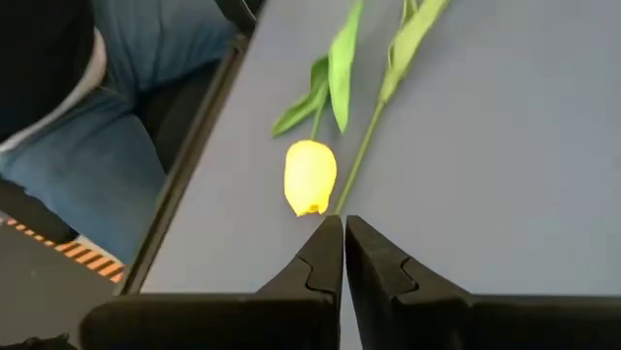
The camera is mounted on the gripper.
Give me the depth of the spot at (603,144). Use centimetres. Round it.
Approximately 18 centimetres.
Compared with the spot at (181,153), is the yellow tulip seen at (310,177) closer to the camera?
yep
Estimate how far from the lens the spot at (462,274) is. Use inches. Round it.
That's 7 inches.
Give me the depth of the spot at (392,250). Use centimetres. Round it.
The depth is 8 centimetres.
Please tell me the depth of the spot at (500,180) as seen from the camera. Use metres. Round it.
Around 0.19 metres.
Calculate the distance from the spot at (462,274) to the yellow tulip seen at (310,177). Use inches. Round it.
They're about 4 inches apart.
